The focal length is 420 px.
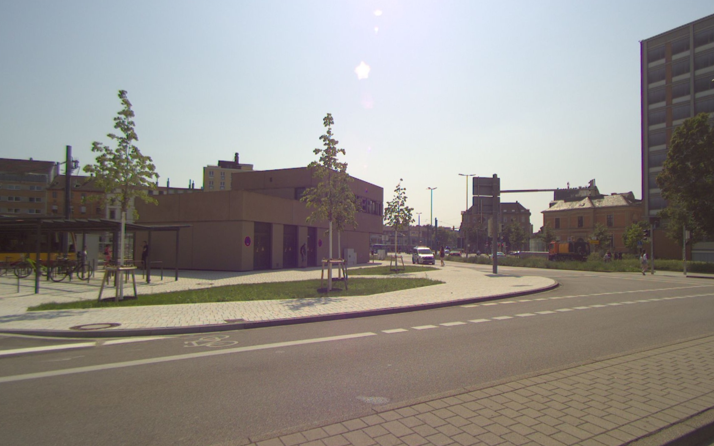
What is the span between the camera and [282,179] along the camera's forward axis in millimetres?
33869

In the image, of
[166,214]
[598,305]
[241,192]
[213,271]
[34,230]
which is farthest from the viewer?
[166,214]

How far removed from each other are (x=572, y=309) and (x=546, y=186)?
21161mm

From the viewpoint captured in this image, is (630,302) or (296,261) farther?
(296,261)

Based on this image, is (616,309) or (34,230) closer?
(616,309)

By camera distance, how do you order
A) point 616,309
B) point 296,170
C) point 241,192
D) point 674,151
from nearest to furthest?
1. point 616,309
2. point 241,192
3. point 296,170
4. point 674,151

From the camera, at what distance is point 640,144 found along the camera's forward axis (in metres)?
74.2

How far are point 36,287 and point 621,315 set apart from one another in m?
17.6

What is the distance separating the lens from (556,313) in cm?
864

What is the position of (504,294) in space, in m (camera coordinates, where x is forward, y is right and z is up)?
(12.16, 4.34, -2.04)

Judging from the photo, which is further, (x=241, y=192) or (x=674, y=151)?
(x=674, y=151)

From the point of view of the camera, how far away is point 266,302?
10134mm

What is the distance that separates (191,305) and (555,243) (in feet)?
185

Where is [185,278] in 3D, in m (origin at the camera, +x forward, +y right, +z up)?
(19.04, -7.83, -2.42)

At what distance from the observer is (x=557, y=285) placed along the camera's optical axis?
15615 millimetres

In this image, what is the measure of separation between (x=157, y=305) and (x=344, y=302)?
452 centimetres

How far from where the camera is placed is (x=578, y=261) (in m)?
36.1

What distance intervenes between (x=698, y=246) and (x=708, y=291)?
184 ft

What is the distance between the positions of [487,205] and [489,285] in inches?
539

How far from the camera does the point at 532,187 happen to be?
91.1 ft

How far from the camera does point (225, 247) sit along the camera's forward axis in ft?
79.8

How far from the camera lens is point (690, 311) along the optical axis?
857cm

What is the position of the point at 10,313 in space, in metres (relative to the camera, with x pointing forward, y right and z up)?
(8.79, -7.27, -1.83)
